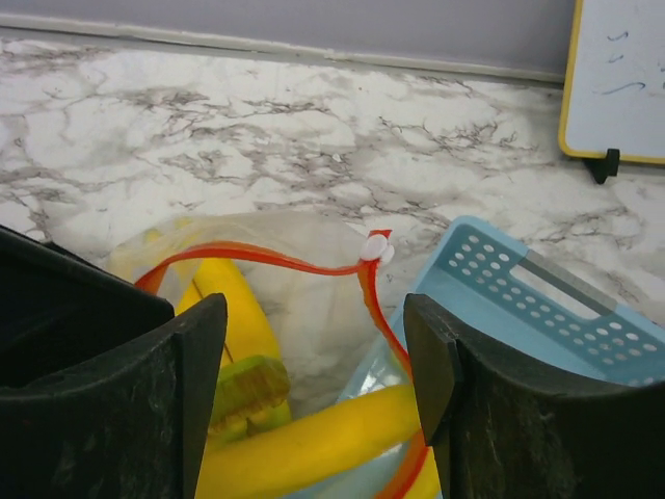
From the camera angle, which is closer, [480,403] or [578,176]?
[480,403]

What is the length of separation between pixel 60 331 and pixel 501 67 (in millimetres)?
605

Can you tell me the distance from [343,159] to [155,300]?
356mm

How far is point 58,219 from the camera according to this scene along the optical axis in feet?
1.299

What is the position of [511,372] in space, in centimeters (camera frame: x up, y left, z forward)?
(-2.3, -3.3, 7.7)

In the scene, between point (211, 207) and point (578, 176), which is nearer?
point (211, 207)

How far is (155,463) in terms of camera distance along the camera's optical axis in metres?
0.087

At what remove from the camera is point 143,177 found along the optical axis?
42.5 cm

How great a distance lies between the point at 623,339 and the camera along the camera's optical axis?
335mm

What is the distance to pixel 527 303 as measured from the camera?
367 mm

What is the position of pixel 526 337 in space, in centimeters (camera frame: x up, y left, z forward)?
(-8.2, -18.3, 38.7)

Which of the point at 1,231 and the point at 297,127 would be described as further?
the point at 297,127

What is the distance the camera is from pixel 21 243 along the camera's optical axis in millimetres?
92

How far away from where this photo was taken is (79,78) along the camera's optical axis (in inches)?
18.65

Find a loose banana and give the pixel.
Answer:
(312, 442)

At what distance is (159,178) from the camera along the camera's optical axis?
1.400ft

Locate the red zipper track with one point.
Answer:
(260,255)

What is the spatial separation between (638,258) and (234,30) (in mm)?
555

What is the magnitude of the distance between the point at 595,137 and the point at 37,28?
26.92 inches
